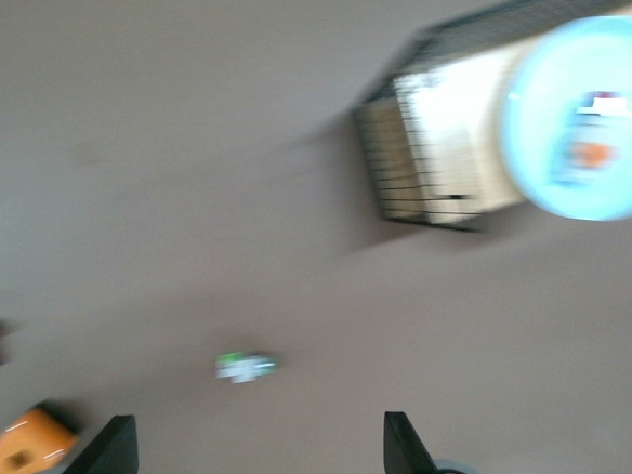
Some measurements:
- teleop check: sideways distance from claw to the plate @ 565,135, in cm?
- Roughly 27.1 centimeters to the right for the plate @ 565,135.
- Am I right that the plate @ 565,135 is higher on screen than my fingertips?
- Yes.
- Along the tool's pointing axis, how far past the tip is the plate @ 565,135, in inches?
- 9.6 inches ahead.
